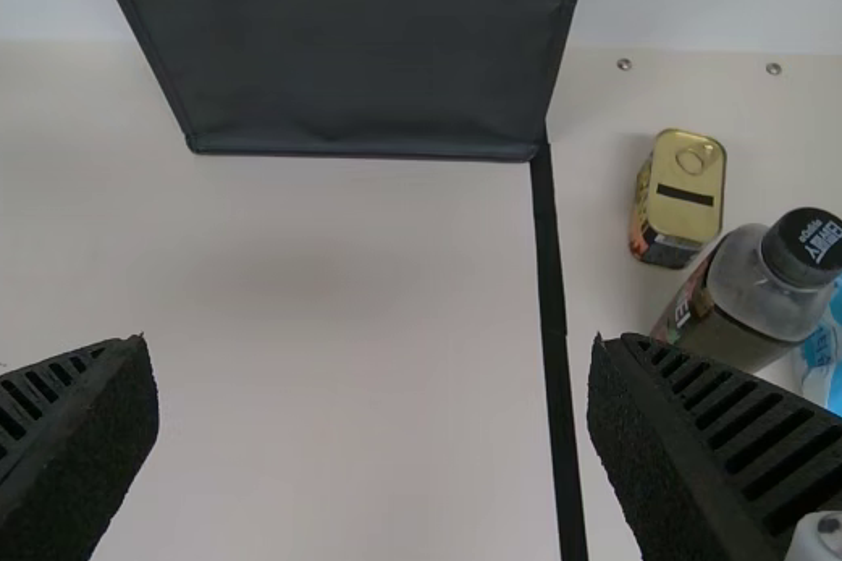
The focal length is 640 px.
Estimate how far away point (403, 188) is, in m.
0.523
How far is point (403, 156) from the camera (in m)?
0.531
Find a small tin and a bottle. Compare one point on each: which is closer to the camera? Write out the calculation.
Small tin: at (681, 183), depth ~ 47.4 cm
Bottle: at (752, 301), depth ~ 34.2 cm
Comparison: 34.2 < 47.4
Answer: bottle
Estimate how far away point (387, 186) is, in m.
0.524
